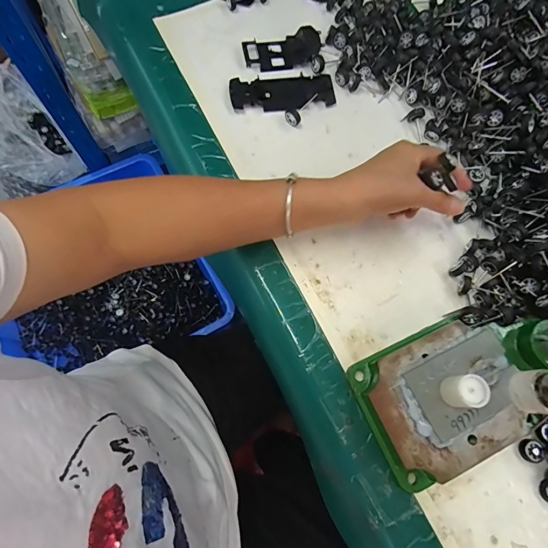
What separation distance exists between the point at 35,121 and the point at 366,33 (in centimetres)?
101.7

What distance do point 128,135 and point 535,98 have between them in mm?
838

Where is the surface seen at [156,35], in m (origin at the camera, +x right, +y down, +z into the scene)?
(-0.151, -0.308, 0.487)

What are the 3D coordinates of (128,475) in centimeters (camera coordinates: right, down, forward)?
(-9.4, 13.1, 24.4)

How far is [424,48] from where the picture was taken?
45.6cm

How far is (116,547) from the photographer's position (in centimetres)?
21.0

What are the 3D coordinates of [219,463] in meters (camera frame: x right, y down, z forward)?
(-0.063, 0.217, 0.432)

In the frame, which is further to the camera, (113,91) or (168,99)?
(113,91)

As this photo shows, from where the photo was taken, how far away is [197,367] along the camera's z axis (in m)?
0.58

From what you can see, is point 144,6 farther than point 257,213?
Yes

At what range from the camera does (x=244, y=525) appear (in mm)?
517

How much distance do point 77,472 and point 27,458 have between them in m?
0.03

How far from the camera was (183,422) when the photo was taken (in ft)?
1.37

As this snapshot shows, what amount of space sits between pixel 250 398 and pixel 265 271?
29.7 centimetres

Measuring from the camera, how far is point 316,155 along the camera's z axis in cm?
43.8

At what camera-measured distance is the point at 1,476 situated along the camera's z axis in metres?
0.18

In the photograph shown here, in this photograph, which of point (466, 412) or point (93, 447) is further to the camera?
point (466, 412)

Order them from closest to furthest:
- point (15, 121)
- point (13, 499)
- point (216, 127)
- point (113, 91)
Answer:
point (13, 499)
point (216, 127)
point (113, 91)
point (15, 121)

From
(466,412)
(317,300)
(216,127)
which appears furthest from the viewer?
(216,127)

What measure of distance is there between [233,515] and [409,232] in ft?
1.26

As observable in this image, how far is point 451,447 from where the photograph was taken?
317 millimetres

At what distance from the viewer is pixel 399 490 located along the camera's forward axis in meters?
0.33

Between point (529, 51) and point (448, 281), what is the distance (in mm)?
314
